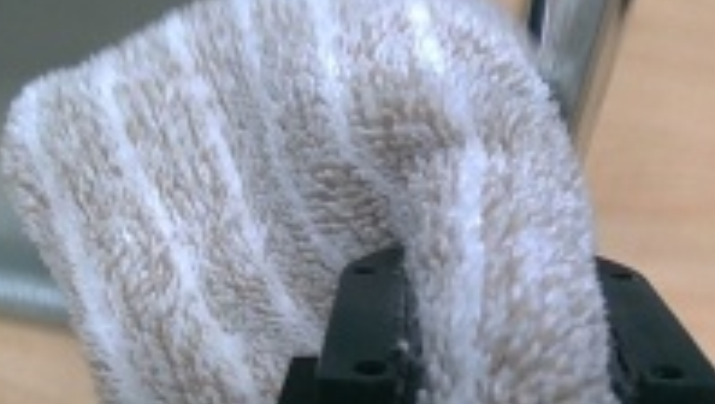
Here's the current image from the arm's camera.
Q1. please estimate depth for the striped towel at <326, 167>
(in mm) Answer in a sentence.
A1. In this image, the depth of the striped towel at <326, 167> is roughly 109 mm.

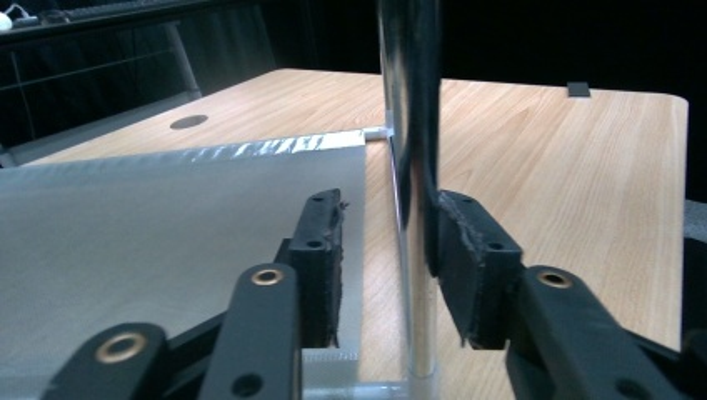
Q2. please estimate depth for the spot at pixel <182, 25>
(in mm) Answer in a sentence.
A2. In this image, the depth of the spot at pixel <182, 25> is roughly 1783 mm.

